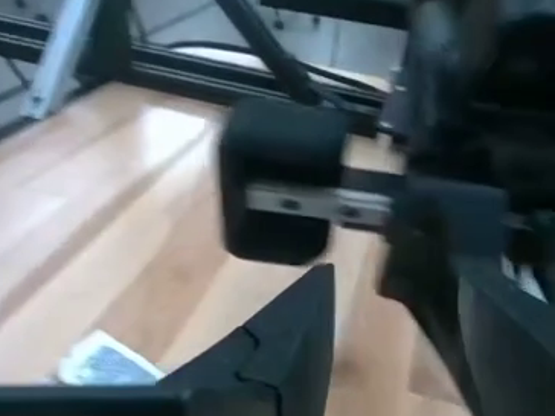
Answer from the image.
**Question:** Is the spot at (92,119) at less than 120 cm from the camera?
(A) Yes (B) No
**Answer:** (A) Yes

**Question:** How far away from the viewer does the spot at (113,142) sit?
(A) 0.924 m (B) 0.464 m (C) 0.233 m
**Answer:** (B) 0.464 m

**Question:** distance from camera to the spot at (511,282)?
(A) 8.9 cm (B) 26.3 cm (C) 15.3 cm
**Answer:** (A) 8.9 cm

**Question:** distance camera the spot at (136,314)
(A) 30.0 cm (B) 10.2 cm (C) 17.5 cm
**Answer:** (A) 30.0 cm

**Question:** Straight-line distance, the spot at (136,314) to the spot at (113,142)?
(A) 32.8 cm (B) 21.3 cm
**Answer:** (B) 21.3 cm

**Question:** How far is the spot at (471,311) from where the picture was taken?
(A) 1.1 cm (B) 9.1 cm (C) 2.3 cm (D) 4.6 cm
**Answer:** (B) 9.1 cm

